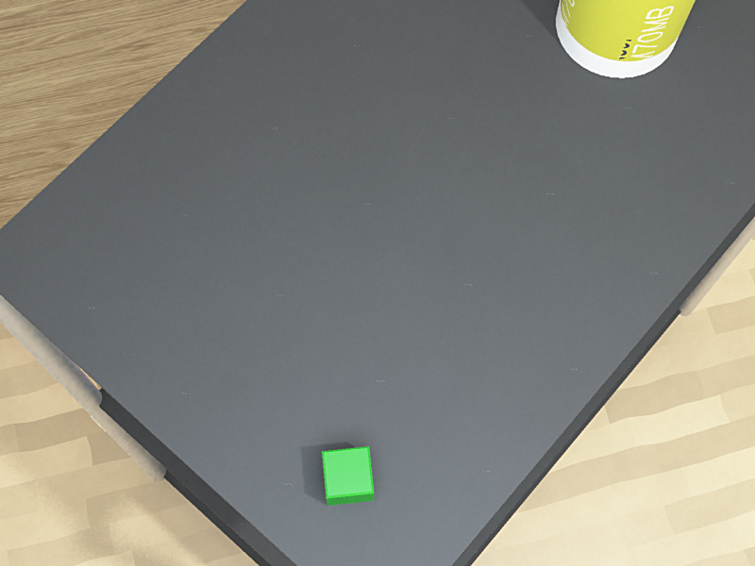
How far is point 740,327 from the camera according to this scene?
105.7cm

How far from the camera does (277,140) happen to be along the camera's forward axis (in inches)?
21.78

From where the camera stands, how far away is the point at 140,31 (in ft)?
6.657

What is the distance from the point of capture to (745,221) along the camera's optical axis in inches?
32.01

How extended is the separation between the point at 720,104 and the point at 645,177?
0.056 m

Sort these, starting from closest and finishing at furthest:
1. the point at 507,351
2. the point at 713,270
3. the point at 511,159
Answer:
the point at 507,351 < the point at 511,159 < the point at 713,270

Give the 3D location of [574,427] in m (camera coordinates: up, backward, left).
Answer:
(-0.096, -0.761, -0.130)

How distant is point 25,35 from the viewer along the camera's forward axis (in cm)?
202.5

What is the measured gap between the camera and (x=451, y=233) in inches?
21.13

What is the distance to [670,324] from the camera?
3.461 feet

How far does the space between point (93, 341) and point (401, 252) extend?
5.73 inches

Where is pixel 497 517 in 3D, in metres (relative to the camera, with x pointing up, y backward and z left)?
(-0.151, -0.740, -0.078)

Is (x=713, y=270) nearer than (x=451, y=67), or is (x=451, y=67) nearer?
(x=451, y=67)

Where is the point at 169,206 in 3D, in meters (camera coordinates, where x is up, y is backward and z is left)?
(0.036, -0.541, 0.098)

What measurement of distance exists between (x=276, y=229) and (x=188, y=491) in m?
0.517

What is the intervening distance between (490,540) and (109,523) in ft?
1.077

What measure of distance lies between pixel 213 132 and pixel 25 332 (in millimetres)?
157

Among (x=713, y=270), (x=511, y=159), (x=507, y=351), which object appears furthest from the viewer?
(x=713, y=270)

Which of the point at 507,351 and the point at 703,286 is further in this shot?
the point at 703,286

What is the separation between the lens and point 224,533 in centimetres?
98.9

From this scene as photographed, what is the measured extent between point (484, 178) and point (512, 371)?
0.095 meters

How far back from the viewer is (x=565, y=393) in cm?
51.0

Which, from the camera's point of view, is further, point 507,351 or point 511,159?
point 511,159
